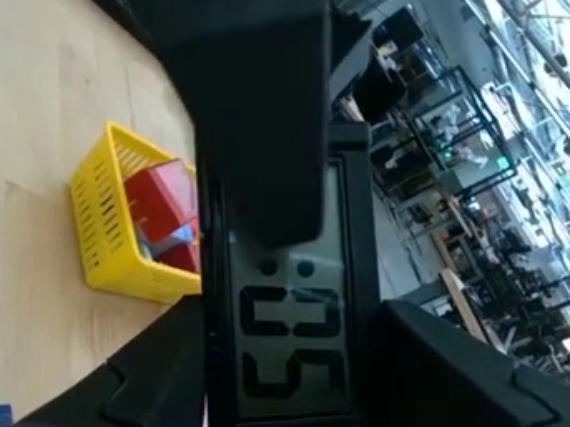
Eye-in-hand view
Camera distance of the digit display at (x=289, y=339) (cm)? Answer in JSON.
Answer: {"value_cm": 10.1}
How far is it from the digit display at (x=289, y=339) over to the point at (x=93, y=185) (cm)? Answer in JSON.
Answer: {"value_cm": 29.4}
How much farther off is the point at (x=63, y=220) than the point at (x=220, y=49) (cm)? Answer in JSON.
Answer: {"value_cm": 27.5}
In the actual world, the point at (x=250, y=63) is how far from the point at (x=63, y=220) (cm)? Answer in JSON.
Answer: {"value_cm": 31.2}
camera to the point at (x=328, y=233) distance pls
(in cm) Answer in JSON.
Answer: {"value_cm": 10.5}
What distance separates the point at (x=328, y=233) from the point at (x=429, y=90) (cm)? Answer in JSON.
Answer: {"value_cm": 541.7}
If you stretched a string from the point at (x=220, y=49) straight to the point at (x=441, y=218), how long would it be (cm)? Answer in JSON.
Answer: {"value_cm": 525.5}
